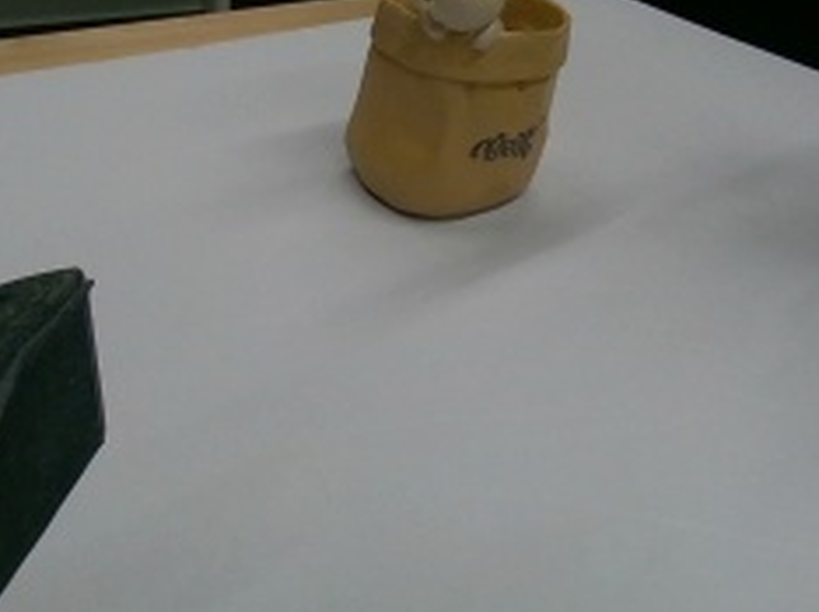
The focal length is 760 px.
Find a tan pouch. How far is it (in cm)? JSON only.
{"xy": [446, 131], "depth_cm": 28.7}
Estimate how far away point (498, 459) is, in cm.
21.5
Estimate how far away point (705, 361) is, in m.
0.262
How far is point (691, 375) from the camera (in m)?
0.255
